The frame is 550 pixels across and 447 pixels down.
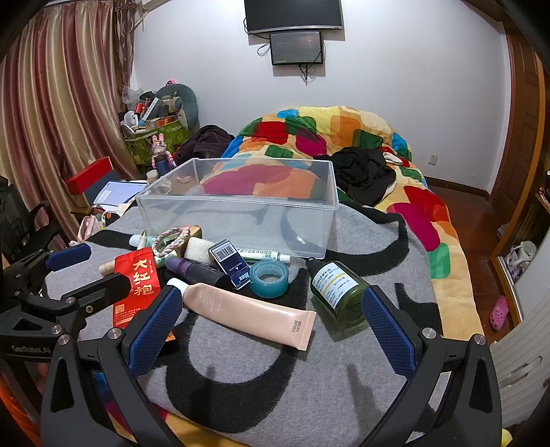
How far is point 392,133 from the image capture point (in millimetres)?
807

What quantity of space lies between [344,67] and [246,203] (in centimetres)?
169.0

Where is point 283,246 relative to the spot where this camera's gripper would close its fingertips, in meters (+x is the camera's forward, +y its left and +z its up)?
(0.113, -0.014, 0.015)

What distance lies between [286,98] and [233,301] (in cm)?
176.4

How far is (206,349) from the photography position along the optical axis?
15.3cm

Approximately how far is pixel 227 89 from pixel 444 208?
1.803 meters

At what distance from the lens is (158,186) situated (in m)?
0.278

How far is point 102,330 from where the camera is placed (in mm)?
154

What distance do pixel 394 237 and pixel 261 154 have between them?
0.603 m

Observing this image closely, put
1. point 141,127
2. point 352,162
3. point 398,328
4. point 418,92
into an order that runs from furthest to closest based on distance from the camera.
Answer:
point 141,127 > point 418,92 > point 352,162 > point 398,328

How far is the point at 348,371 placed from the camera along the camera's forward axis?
13.3 cm

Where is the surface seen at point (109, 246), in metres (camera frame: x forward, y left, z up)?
(0.275, 0.263, -0.030)

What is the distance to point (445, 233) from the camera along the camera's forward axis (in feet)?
1.355

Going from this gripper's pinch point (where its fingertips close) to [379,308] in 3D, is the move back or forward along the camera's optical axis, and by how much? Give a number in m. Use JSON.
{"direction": "back", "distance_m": 0.045}

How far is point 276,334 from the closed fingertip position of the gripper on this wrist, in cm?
5.3

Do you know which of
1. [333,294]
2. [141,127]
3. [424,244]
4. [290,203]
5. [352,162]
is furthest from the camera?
[141,127]

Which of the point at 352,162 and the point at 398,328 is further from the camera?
the point at 352,162

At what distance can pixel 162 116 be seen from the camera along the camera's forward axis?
1.527m

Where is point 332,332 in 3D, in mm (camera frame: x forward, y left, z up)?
(166, -55, -92)

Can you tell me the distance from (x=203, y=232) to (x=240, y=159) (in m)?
0.159

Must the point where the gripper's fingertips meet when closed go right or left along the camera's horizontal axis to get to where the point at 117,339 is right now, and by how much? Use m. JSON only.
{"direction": "left", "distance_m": 0.057}

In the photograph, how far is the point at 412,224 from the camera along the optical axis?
1.482 feet

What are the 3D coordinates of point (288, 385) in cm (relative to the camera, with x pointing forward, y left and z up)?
(12.8, -1.4, -11.9)

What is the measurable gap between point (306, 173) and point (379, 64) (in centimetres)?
162.5

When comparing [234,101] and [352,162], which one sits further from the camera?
[234,101]

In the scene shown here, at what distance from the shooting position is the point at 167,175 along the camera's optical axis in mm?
301

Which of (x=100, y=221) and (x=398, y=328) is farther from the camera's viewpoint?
(x=100, y=221)
